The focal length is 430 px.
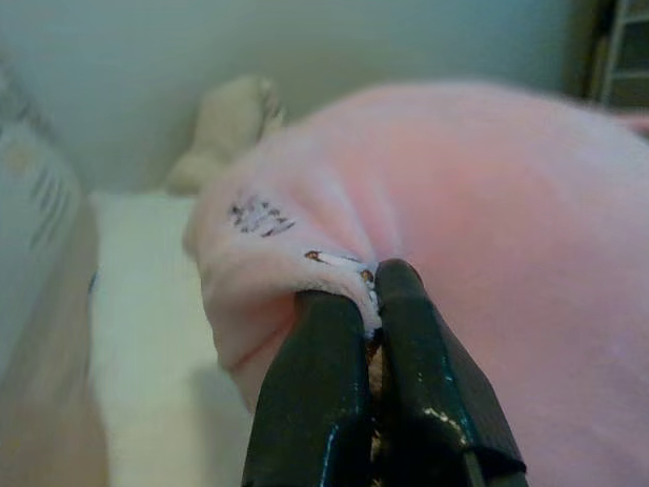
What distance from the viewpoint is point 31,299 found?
0.434 m

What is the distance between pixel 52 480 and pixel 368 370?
14.09 inches

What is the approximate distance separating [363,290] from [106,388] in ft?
1.672

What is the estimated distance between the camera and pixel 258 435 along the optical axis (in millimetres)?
58

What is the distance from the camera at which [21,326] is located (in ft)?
1.250

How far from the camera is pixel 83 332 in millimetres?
537

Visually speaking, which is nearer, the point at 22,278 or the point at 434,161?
the point at 434,161

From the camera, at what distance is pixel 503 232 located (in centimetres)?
10.8

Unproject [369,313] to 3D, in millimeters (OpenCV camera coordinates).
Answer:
(8, 12, 74)

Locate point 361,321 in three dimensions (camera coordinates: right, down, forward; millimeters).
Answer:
(6, 13, 72)

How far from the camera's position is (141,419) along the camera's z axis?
443 mm

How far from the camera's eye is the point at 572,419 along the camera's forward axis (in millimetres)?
80

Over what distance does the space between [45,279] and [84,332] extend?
0.272ft

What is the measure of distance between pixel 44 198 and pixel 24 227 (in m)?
0.206

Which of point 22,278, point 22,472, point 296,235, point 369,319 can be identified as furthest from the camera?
point 22,278

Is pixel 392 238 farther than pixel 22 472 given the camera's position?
No

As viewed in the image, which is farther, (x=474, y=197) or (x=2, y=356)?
(x=2, y=356)

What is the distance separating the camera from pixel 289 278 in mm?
82

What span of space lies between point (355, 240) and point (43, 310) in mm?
465

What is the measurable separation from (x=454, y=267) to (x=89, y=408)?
45.2cm

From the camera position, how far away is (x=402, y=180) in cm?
11.9

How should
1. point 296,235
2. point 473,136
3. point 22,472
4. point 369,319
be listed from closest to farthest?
point 369,319
point 296,235
point 473,136
point 22,472

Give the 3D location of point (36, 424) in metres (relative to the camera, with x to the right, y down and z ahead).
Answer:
(-0.222, 0.140, 0.331)
